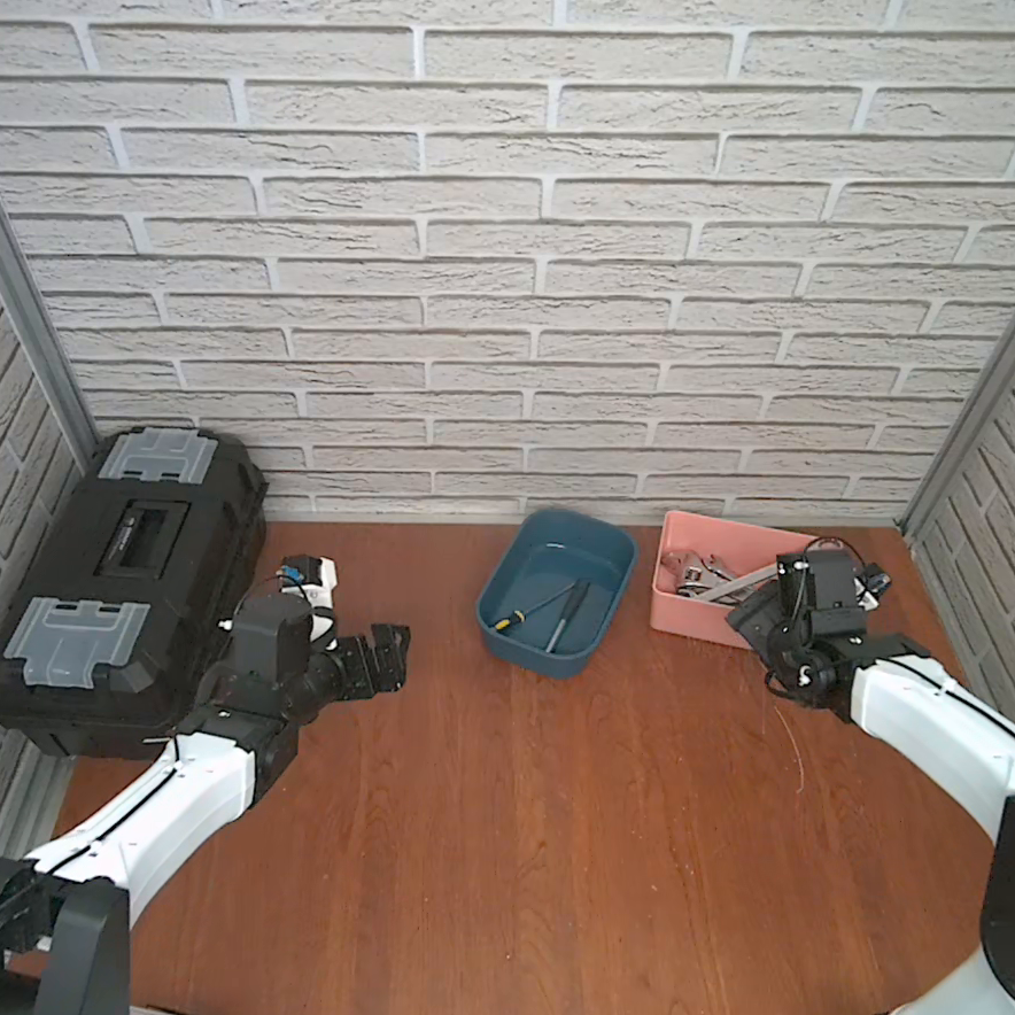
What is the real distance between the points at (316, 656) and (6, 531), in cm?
47.4
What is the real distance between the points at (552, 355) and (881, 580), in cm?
48.5
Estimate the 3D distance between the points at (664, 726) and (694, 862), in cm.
17.1
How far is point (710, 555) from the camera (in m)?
1.16
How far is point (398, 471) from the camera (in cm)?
120.3
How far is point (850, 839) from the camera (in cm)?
92.5
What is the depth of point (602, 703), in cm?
103.7
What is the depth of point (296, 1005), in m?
0.81
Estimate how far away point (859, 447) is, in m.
1.17
